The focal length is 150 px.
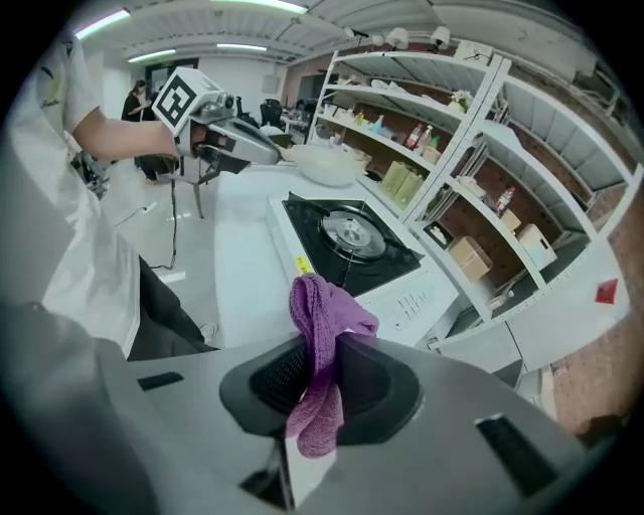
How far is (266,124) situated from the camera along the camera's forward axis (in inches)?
102.34

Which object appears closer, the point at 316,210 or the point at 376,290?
the point at 376,290

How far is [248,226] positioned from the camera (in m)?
0.331

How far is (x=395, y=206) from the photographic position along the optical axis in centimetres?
117.9

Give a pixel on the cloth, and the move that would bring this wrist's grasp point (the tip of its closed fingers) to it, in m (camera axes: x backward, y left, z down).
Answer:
(320,352), offset (0.021, -0.006, 0.006)

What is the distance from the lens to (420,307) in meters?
0.204

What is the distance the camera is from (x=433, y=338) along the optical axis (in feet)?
3.488

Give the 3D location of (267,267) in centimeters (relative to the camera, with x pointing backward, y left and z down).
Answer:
(-28.2, 10.6, 1.8)

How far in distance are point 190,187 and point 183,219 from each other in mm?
628

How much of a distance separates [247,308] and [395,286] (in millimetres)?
237

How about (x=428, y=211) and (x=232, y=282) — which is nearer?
(x=232, y=282)

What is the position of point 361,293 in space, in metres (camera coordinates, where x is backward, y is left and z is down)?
(-0.195, -0.052, 0.047)

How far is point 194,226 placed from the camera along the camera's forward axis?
3.985 ft

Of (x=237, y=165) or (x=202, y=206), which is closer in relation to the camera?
(x=237, y=165)

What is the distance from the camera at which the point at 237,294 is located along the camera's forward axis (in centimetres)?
23.4

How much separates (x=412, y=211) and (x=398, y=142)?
0.635 meters

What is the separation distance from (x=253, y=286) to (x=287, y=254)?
9.0cm

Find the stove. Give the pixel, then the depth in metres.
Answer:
[352, 247], 0.244 metres

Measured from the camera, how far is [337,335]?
0.307ft
